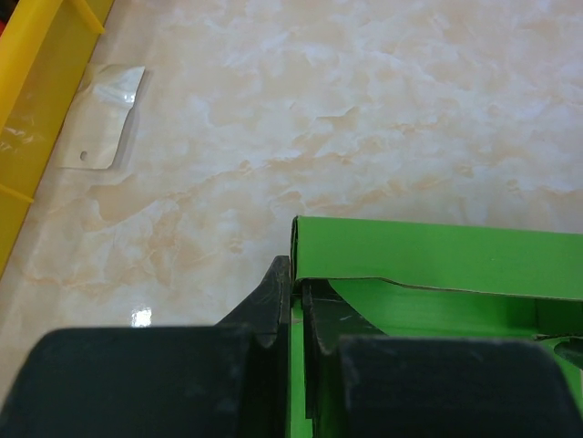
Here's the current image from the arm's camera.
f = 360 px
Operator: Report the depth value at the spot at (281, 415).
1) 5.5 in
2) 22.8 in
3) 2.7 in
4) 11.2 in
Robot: 3) 2.7 in
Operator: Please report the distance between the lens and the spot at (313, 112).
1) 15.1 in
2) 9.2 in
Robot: 2) 9.2 in
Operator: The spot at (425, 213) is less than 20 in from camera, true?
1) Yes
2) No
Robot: 1) Yes
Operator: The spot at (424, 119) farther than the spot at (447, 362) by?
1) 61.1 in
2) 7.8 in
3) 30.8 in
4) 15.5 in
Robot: 2) 7.8 in
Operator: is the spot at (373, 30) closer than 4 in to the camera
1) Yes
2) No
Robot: 2) No
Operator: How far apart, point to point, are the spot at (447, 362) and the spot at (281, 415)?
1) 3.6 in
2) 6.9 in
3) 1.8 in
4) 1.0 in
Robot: 3) 1.8 in
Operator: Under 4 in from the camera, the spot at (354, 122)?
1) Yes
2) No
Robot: 2) No
